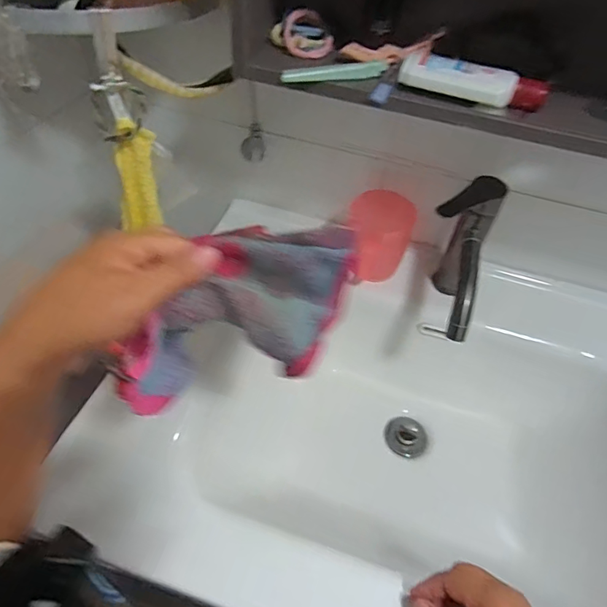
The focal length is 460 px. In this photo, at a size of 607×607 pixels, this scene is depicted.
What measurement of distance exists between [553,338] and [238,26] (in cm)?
58.2

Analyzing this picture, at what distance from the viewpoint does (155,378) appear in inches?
10.98

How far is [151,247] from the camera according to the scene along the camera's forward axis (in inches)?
11.40

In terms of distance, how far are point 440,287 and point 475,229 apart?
5.14 inches

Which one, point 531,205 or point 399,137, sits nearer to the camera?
point 399,137

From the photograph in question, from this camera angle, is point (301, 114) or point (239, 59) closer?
point (239, 59)

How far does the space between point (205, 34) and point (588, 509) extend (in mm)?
797

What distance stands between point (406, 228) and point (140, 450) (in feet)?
1.366

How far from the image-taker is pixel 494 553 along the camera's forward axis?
24.74 inches

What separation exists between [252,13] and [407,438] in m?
0.565

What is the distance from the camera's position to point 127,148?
509 millimetres

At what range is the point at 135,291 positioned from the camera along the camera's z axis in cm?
27.2

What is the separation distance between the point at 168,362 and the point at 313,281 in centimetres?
11.1

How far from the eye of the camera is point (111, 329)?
27.0 cm

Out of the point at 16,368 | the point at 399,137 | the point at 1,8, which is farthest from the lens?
the point at 399,137

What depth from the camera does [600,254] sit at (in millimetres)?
649

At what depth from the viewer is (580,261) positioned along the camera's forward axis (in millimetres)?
666

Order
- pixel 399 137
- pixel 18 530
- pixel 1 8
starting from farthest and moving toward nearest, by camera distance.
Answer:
1. pixel 399 137
2. pixel 1 8
3. pixel 18 530

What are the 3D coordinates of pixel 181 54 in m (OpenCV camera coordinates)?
(-0.168, -0.347, 0.631)

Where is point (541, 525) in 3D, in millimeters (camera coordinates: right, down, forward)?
(309, 287, 610)

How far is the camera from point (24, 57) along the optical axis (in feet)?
1.408

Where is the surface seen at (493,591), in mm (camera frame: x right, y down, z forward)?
(144, 217, 358)

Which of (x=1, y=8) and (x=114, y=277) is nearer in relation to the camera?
(x=114, y=277)
